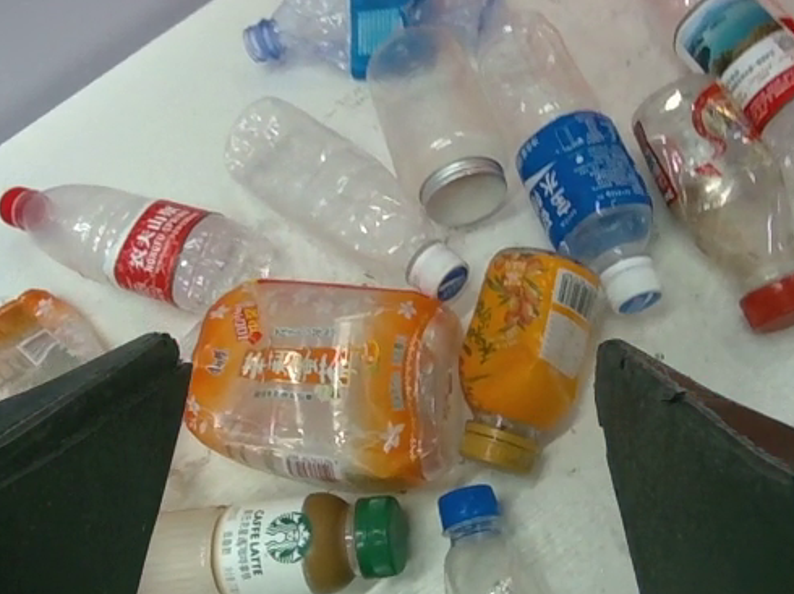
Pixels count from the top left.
The orange juice bottle @ (525,347) less wide than 10 centimeters?
Answer:
yes
What's the camera depth reading for the yellow cap @ (491,444), in cm? Round it.
Answer:
around 36 centimeters
how long the orange juice bottle @ (525,347) in real life
I need it in cm. Round it.
Answer:
around 11 centimeters
Estimate the distance from the camera to the orange juice bottle @ (525,347). I need it in cm. Round it.
Answer:
around 36 centimeters
